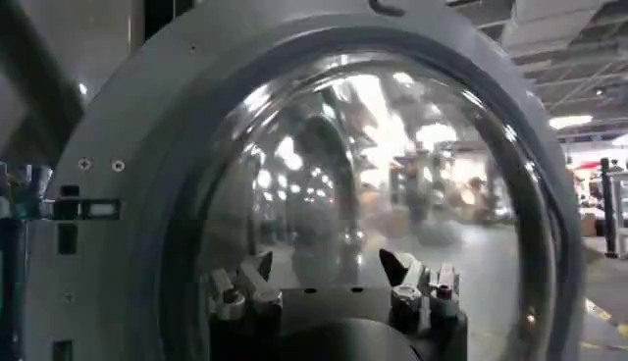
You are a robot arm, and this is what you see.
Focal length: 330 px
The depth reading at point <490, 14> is 5.81 m.
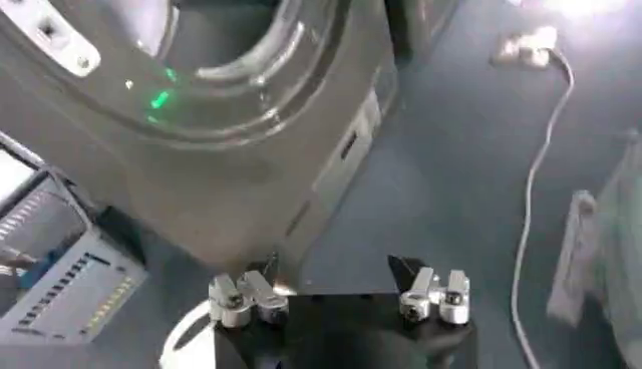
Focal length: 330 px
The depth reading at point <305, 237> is 0.69 m.
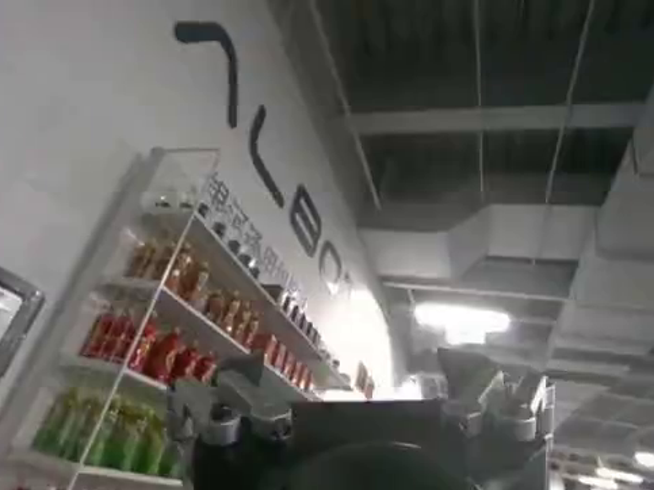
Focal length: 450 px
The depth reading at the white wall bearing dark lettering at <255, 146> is 2.97 m.
